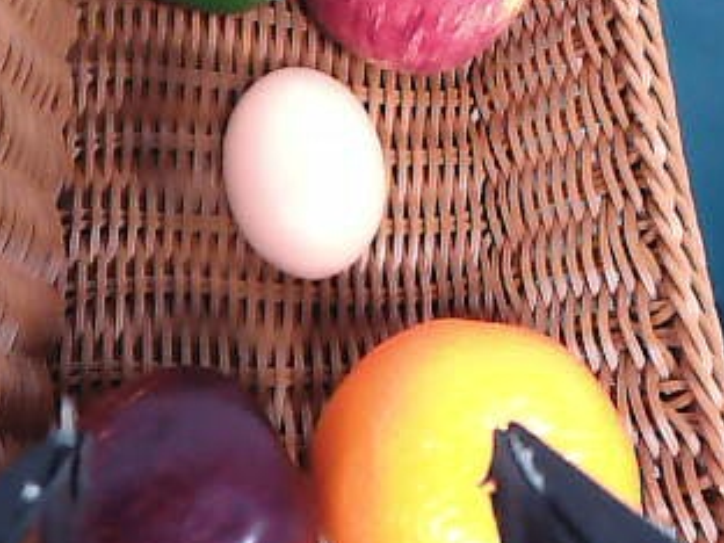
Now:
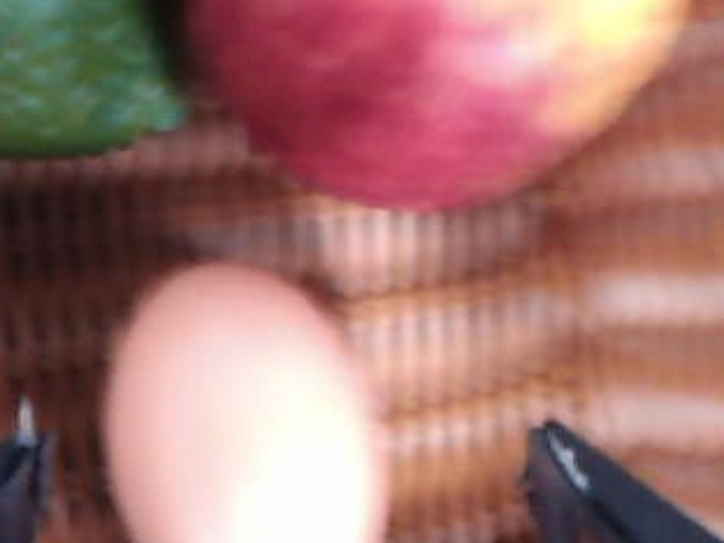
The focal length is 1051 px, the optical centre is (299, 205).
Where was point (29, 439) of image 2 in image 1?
on the gripper
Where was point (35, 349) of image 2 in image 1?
[168, 135]
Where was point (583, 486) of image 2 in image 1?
on the gripper
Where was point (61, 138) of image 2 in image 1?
out of view
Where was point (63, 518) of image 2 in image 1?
[173, 237]
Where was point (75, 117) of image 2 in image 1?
out of view
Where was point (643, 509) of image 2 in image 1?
on the gripper
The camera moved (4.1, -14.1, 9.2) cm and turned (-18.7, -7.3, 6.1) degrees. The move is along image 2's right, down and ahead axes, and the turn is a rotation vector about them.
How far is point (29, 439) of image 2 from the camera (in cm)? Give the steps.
Same point in image 1: it moves with the camera, so can't triangulate
Estimated depth ≈ 12.2 cm
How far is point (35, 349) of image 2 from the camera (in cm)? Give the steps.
Same point in image 1: (168, 135)
Lens distortion: small
Corrected for the turn = (168, 135) rotated by (18.7, 7.3, -6.1) degrees = (272, -220)
Shift in y = -220 − 349 = -569 px
Pixels from centre = -220 − 205 = -425 px
Depth = (focal length × move down − pixels from centre × move ahead) / shift = (1051 × (-14.1) − (-425) × 9.2) / (-569) = (-14819.1 − (-3910)) / (-569) = -10909.1 / (-569) = 19.2 cm
